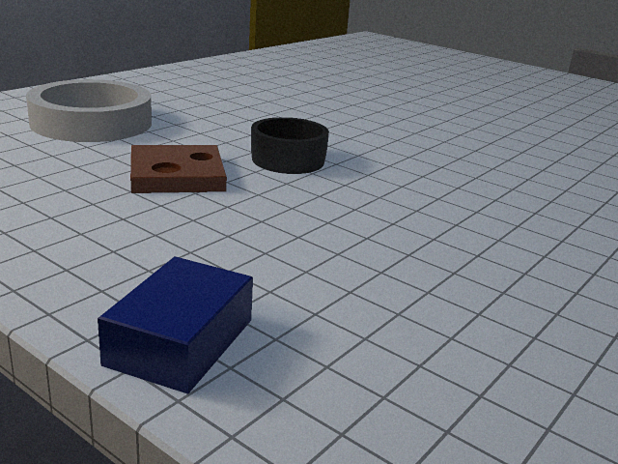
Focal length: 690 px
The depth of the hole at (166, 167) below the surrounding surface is 0.4 cm.
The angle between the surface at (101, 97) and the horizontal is 90 degrees.
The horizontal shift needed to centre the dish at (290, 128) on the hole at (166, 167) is 10.1 cm.
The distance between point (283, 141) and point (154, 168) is 9.1 cm.
